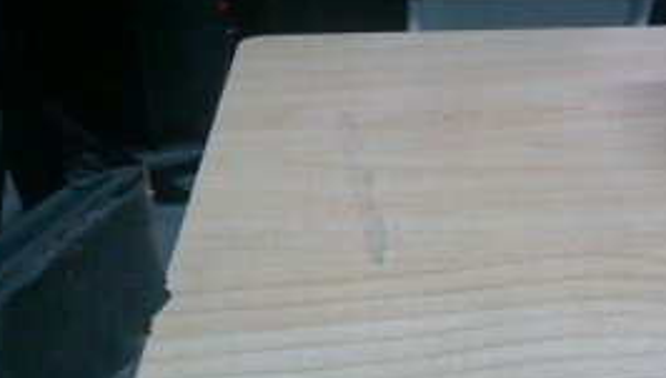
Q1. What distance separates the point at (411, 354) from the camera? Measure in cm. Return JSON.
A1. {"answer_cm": 17.9}

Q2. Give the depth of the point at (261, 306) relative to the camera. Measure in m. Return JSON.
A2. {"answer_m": 0.200}

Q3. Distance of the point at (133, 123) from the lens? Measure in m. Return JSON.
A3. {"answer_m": 1.412}

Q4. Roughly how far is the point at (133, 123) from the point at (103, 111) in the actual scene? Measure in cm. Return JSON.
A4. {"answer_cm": 7.5}

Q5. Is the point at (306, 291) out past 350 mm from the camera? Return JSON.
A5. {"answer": false}

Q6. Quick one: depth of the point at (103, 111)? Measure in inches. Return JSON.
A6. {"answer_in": 54.6}

